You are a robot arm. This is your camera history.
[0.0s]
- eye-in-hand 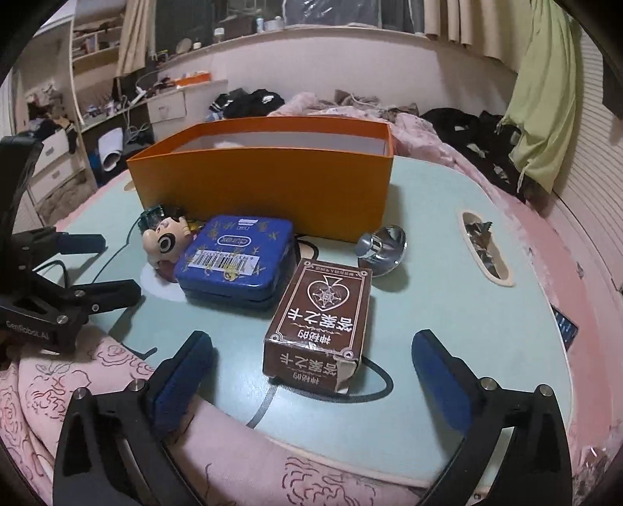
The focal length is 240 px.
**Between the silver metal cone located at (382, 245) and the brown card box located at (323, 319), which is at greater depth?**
The silver metal cone is the farther one.

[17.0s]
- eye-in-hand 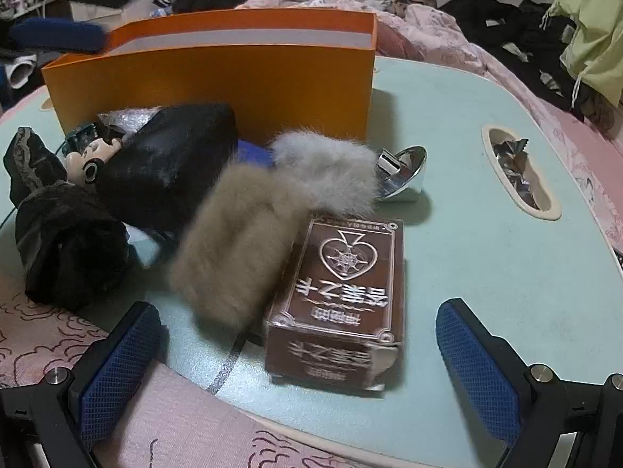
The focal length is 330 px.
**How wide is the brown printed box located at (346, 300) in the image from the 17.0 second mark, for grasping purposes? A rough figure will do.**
I'd say 4 cm.

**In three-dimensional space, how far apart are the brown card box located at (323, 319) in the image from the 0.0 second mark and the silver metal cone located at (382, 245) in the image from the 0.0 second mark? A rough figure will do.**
Best guess: 6 cm.

